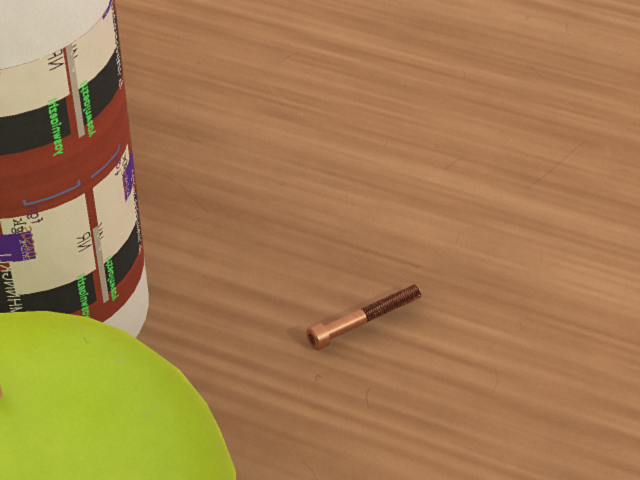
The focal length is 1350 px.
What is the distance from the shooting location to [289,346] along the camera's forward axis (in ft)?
1.112

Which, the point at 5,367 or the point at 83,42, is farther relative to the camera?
the point at 83,42

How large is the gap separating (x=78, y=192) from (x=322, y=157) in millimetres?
112

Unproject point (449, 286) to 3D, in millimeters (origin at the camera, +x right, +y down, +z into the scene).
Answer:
(34, 12, 354)

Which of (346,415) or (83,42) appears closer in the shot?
(83,42)

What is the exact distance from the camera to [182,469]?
0.236 m

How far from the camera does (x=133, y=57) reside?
42.7cm

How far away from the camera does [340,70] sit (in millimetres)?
423

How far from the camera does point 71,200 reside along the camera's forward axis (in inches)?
11.57

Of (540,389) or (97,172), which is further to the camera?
(540,389)

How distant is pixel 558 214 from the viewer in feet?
1.230

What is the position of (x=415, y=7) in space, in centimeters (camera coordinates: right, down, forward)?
(3.2, -7.7, 44.8)

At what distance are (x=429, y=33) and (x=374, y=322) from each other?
0.129 meters

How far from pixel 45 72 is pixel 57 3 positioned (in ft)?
0.049

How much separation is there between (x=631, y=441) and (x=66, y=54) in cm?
15.7

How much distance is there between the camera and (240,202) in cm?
37.8

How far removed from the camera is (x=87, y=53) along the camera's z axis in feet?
0.905

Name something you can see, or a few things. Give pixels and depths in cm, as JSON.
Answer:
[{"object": "bolt", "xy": [360, 317], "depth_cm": 34.0}]
